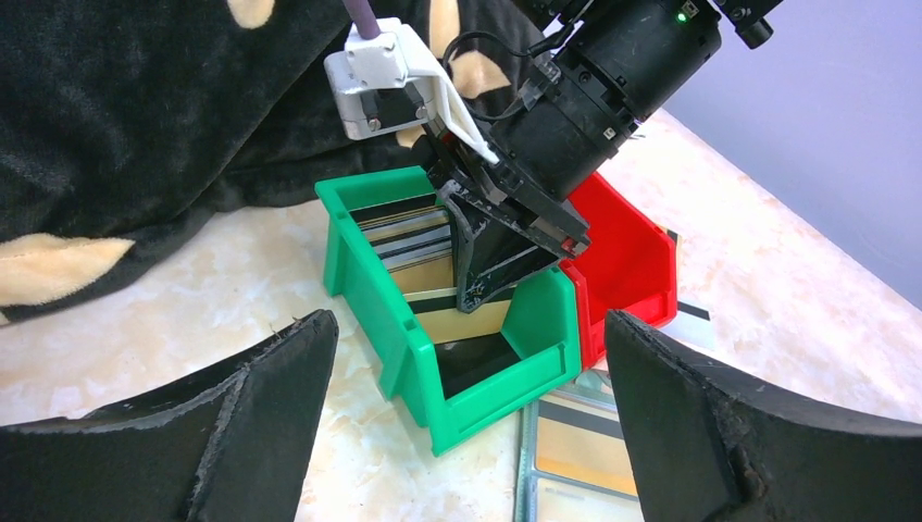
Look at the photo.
Q: Should the TCP slide left or right to align with the green bin @ (539, 331)?
A: Looks like right.
Q: How far does the TCP still need to travel forward to reach the level of the green bin @ (539, 331)?
A: 3.8 inches or so.
